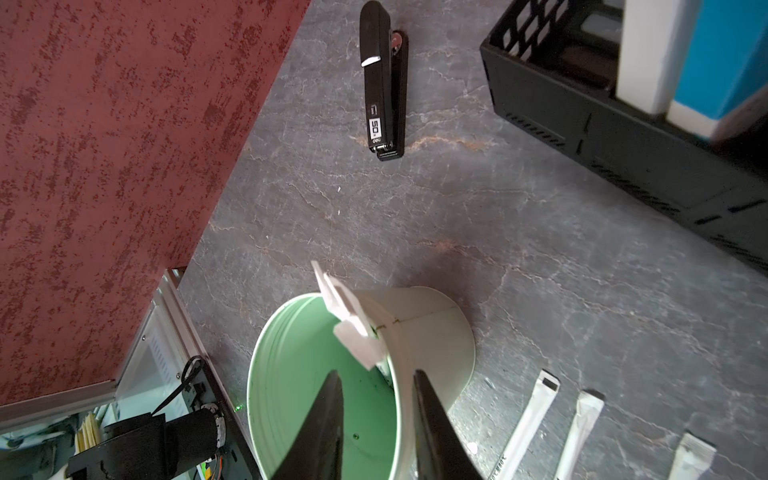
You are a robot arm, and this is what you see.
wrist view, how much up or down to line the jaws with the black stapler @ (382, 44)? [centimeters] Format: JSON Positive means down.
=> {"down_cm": -12.9}
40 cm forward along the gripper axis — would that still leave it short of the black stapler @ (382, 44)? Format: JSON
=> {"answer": false}
